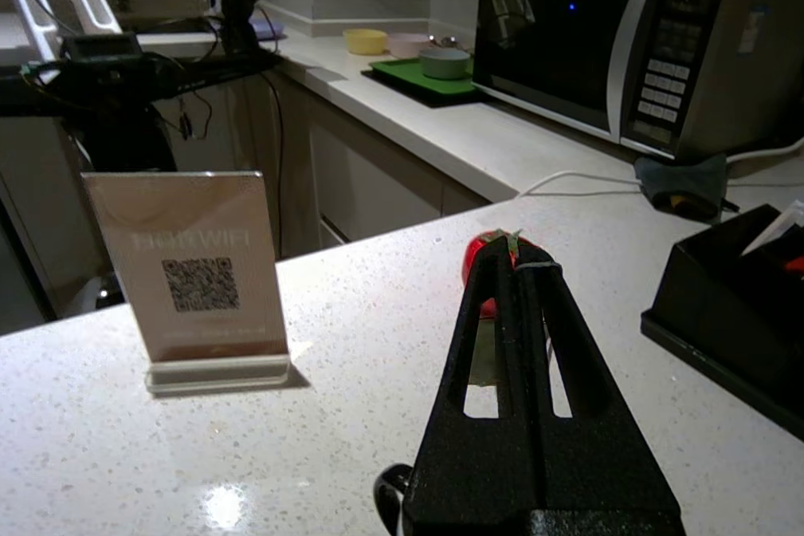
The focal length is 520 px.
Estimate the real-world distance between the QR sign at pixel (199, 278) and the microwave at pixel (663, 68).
0.670 metres
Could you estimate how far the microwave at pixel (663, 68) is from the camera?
0.732 metres
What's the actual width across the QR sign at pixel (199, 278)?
0.045 metres
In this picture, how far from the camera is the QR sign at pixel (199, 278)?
0.358 metres
